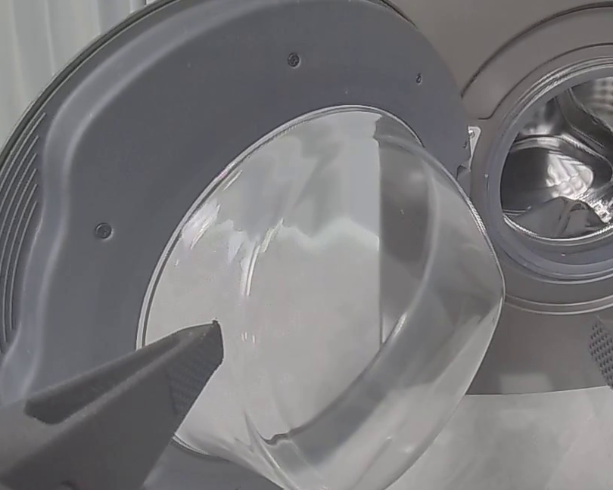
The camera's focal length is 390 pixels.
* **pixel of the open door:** (230, 215)
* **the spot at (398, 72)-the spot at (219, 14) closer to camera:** the spot at (219, 14)
